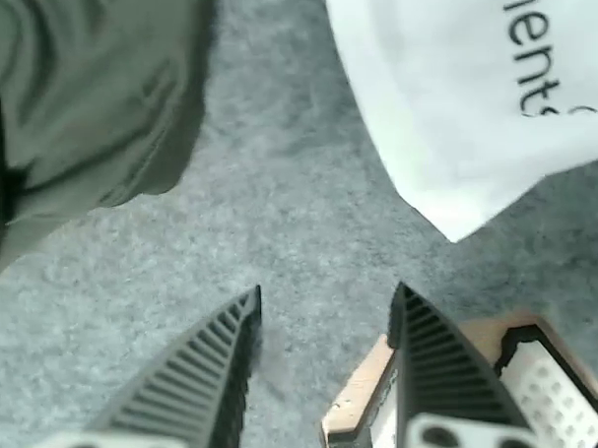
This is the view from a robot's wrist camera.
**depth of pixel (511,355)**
22.3 centimeters.

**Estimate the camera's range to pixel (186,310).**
That's 22.2 centimeters.

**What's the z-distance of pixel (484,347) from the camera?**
The depth is 22.8 centimeters.

